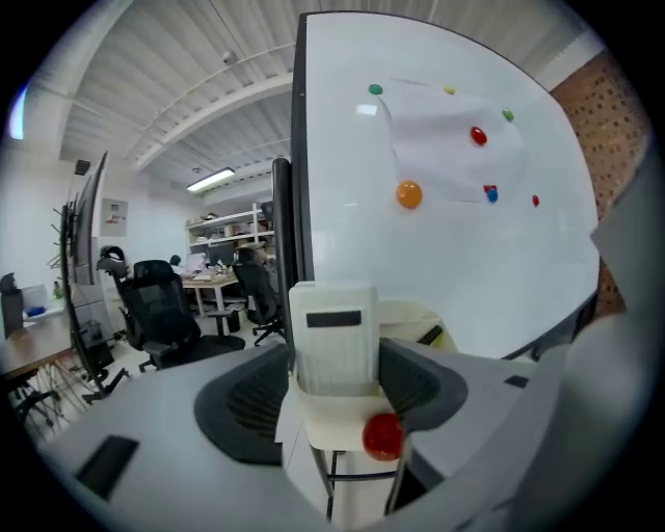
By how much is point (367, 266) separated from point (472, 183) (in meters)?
0.20

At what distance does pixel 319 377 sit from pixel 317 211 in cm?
16.6

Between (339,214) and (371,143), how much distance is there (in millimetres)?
105

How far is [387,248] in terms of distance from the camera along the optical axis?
183 mm

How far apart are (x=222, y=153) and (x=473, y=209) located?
362.0cm

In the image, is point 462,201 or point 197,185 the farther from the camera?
point 197,185

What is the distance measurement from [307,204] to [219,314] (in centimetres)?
122.5

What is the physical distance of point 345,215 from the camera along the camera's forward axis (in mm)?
182

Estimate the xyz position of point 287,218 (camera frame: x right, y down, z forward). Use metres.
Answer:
(-0.055, -0.051, 0.182)

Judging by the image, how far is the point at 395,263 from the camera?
0.18 m

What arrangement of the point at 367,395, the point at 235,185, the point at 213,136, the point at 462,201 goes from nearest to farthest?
1. the point at 367,395
2. the point at 462,201
3. the point at 213,136
4. the point at 235,185

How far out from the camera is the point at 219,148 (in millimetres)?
2065

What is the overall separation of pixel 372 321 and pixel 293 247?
136mm

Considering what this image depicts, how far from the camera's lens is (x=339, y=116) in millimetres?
171

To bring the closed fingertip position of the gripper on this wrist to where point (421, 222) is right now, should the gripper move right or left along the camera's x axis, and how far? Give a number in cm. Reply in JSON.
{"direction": "right", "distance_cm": 10.1}

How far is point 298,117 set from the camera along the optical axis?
6.71 inches

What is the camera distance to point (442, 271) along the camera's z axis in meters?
0.18

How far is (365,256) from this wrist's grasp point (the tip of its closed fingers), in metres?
0.10

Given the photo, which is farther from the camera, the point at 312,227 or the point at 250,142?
the point at 250,142

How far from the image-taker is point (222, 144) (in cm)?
200.8

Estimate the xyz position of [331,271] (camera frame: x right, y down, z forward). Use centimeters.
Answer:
(-0.1, 1.3, 18.9)

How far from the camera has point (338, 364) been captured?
83mm

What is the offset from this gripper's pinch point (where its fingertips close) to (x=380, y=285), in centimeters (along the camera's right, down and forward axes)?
(5.0, -2.3, 7.6)

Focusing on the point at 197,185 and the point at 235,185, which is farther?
the point at 235,185

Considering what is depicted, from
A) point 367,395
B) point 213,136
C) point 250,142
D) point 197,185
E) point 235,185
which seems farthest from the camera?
point 235,185

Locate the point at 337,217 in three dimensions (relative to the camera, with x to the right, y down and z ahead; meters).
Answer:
(0.005, -0.051, 0.183)

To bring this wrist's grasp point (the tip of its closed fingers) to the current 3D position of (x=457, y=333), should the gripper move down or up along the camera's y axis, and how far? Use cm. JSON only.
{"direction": "down", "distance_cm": 5.3}
